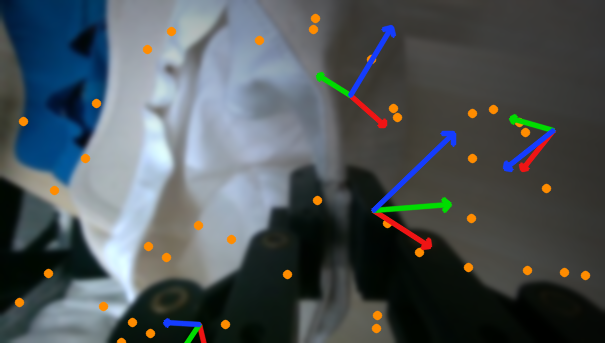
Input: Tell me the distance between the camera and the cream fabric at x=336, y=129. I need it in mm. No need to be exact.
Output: 91 mm from the camera.
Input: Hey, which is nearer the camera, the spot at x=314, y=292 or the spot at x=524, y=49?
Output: Closer: the spot at x=314, y=292
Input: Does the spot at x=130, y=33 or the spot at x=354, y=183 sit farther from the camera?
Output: The spot at x=130, y=33 is further away.
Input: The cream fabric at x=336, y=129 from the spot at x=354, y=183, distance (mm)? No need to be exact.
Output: About 17 mm, straight-line.
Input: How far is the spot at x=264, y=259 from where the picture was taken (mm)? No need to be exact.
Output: 65 mm from the camera.
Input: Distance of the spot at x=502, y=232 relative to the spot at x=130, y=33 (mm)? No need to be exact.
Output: It's about 276 mm.
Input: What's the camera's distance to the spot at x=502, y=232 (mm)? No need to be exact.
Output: About 173 mm.
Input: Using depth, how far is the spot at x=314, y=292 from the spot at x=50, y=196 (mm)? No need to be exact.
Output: About 354 mm.
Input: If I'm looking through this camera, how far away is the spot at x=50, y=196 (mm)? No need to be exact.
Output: The depth is 318 mm.
